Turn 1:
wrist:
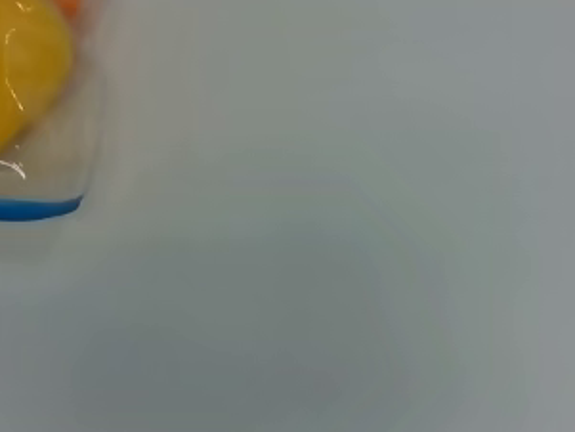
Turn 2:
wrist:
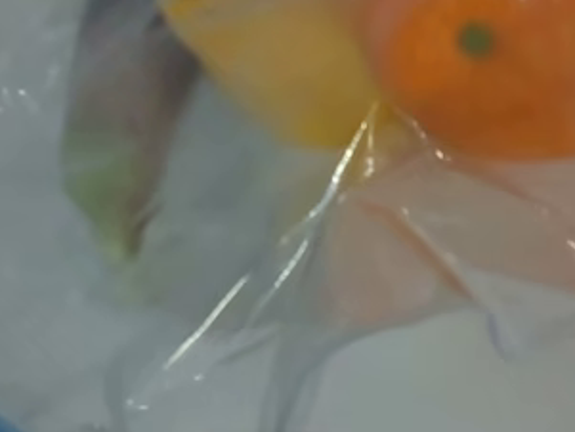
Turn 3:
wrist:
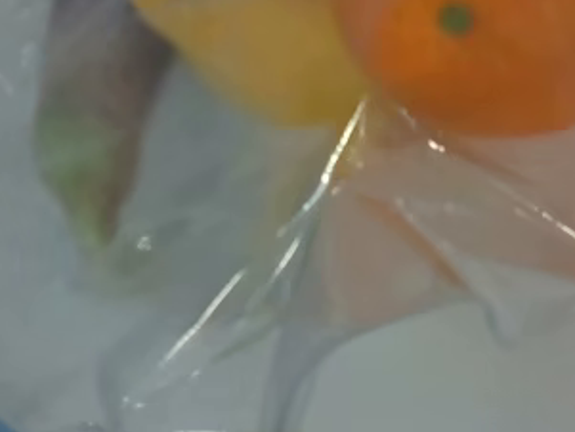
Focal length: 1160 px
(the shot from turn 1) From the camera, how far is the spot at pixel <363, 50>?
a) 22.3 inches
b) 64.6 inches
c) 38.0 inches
a) 22.3 inches
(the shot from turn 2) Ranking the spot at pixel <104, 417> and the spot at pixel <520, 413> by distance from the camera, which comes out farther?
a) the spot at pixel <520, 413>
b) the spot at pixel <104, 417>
b) the spot at pixel <104, 417>
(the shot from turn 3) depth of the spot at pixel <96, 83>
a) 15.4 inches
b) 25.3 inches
a) 15.4 inches
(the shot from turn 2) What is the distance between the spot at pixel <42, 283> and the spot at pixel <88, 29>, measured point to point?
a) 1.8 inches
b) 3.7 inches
b) 3.7 inches
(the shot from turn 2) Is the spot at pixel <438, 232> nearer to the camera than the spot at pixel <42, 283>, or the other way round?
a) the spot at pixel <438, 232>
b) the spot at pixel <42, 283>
a) the spot at pixel <438, 232>
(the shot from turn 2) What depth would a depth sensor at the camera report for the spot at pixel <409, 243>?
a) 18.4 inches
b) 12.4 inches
b) 12.4 inches
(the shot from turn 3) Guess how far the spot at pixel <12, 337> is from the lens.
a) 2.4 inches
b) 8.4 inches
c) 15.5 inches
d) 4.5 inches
c) 15.5 inches
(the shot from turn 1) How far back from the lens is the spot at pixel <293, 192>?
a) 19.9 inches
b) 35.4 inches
a) 19.9 inches
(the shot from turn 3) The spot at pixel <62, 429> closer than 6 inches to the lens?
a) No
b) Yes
a) No
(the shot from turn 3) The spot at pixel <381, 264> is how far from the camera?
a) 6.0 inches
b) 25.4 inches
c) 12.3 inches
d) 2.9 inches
c) 12.3 inches
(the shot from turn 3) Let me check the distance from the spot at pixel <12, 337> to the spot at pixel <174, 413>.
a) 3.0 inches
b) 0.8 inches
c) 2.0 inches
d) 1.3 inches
a) 3.0 inches
